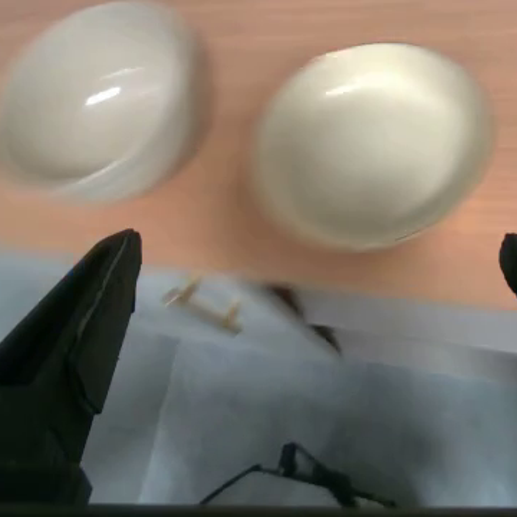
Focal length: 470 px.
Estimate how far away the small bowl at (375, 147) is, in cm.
32.7
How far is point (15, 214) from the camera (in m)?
0.403
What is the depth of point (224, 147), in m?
0.369
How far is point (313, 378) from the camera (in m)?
1.032
